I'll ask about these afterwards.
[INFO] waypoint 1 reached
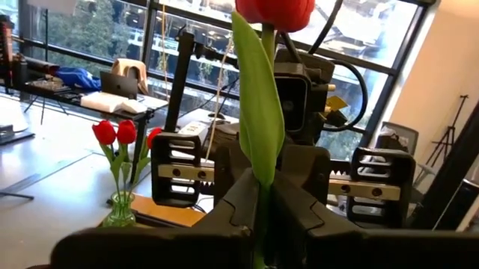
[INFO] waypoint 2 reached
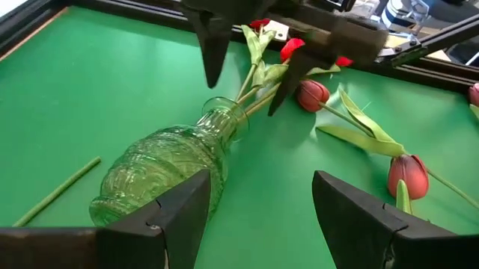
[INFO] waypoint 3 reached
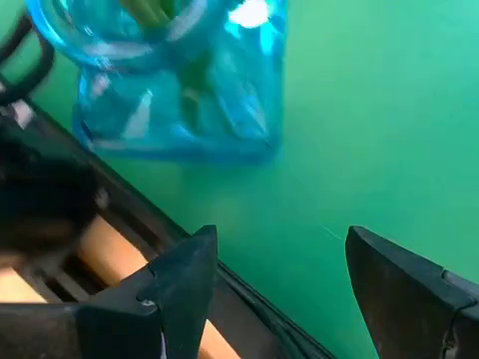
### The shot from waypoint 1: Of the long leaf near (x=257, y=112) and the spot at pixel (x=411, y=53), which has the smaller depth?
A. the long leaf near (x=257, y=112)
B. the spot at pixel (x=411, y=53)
A.

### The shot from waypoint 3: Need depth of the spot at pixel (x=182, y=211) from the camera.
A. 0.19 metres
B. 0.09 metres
A.

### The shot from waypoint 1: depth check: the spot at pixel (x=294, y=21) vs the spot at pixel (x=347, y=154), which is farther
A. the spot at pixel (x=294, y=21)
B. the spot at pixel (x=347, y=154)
B.

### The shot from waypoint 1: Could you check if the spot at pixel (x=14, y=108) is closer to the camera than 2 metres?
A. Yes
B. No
B.

